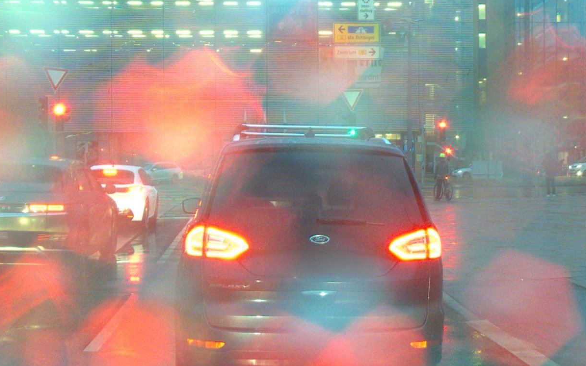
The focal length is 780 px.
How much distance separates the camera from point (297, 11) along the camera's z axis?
88.4 feet

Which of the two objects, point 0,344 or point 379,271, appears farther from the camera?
point 0,344

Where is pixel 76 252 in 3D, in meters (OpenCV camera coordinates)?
(-2.75, 0.84, 9.95)

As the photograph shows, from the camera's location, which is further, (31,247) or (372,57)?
(372,57)

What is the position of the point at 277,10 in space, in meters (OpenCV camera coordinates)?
(-0.52, -5.71, 26.98)

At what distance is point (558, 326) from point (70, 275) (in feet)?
19.3

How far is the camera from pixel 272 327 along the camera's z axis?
4.65 meters

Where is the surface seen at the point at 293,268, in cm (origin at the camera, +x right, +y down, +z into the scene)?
(0, 50, 474)

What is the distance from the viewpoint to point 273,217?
477 cm

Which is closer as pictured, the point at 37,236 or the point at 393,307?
the point at 393,307

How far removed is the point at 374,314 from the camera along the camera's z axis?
15.7 ft

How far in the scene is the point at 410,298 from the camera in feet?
15.5

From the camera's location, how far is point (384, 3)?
2681cm

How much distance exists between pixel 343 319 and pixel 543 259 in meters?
8.03

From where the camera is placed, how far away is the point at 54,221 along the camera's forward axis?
9.82 meters

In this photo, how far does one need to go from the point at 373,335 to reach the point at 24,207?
6.37m

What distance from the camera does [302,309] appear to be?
4.67m

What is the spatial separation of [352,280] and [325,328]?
32 centimetres

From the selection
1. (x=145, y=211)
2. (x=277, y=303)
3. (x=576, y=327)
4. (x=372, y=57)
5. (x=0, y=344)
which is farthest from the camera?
(x=372, y=57)

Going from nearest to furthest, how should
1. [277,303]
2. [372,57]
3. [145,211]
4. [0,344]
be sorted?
[277,303]
[0,344]
[145,211]
[372,57]

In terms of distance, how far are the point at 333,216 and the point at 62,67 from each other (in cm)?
2259

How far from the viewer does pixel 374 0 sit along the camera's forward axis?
27.0 meters

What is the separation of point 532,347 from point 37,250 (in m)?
6.09
